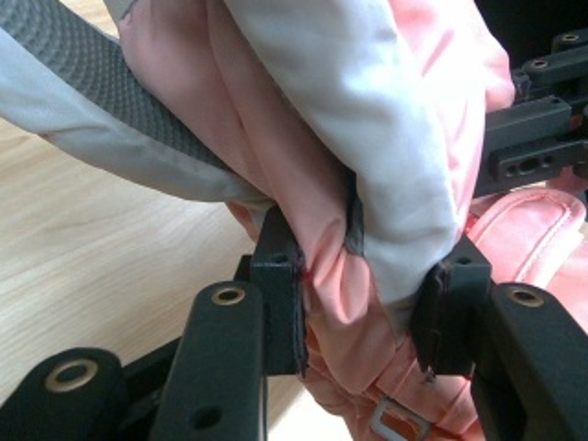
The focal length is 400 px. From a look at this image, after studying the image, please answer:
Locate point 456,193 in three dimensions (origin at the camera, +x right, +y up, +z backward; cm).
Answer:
(3.5, 0.6, -8.3)

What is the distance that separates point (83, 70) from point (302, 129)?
45mm

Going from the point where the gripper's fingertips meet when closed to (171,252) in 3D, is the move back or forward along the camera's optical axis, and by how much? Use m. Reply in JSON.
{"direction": "forward", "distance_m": 0.126}

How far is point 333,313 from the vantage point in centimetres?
8.6

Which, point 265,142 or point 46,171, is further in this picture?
point 46,171

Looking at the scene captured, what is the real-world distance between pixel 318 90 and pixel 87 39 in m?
0.06

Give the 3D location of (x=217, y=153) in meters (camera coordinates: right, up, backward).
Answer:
(-0.016, 0.015, -0.088)

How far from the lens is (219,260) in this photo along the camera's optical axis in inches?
9.72

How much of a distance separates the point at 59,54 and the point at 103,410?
65 mm

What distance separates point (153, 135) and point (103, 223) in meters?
0.17

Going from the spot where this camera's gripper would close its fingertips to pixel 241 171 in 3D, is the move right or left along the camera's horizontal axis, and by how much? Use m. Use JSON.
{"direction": "left", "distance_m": 0.027}

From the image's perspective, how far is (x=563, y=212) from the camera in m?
0.12

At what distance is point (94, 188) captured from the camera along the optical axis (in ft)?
0.79

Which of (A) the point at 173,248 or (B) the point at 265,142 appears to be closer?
(B) the point at 265,142

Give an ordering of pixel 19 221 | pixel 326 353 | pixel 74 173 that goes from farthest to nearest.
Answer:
1. pixel 74 173
2. pixel 19 221
3. pixel 326 353

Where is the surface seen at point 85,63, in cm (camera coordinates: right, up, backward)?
(-4.1, 3.1, -8.2)

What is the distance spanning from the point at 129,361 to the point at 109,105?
0.533ft

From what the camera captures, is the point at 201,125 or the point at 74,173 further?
the point at 74,173

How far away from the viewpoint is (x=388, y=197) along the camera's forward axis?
72 millimetres

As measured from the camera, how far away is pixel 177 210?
0.25 meters

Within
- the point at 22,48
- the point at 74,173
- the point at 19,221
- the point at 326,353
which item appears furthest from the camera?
the point at 74,173

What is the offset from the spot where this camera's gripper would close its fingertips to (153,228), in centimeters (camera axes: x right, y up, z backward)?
(-9.9, 0.3, -12.9)

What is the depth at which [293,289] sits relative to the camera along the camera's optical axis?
0.08 metres

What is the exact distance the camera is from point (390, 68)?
0.06 meters

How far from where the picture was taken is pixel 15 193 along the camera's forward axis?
22.4cm

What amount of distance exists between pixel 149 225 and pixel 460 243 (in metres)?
0.20

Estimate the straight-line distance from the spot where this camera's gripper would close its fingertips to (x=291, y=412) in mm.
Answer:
146
